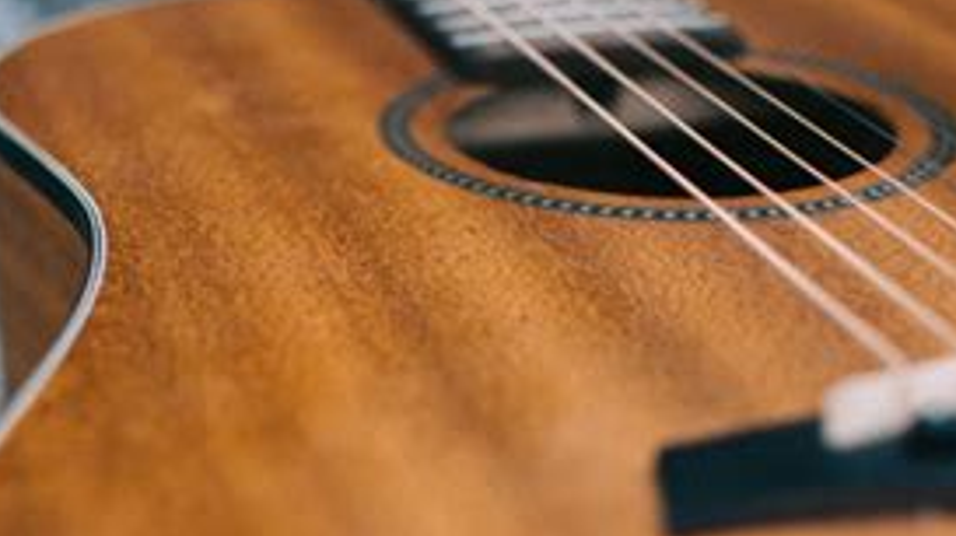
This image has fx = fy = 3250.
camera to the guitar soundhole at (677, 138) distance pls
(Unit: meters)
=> Looking through the camera, the guitar soundhole at (677, 138) is about 0.71 meters away.
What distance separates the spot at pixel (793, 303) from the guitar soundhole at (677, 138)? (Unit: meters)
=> Going straight from the spot at pixel (793, 303) to the guitar soundhole at (677, 138) covers 0.13 meters.
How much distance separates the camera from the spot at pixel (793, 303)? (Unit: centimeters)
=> The z-distance from the camera to the spot at pixel (793, 303) is 60 centimeters.
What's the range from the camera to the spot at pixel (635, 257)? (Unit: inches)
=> The spot at pixel (635, 257) sits 24 inches from the camera.
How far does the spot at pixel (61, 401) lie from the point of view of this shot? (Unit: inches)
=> From the lens, the spot at pixel (61, 401) is about 23 inches away.
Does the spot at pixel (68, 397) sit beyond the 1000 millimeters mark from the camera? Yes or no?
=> No
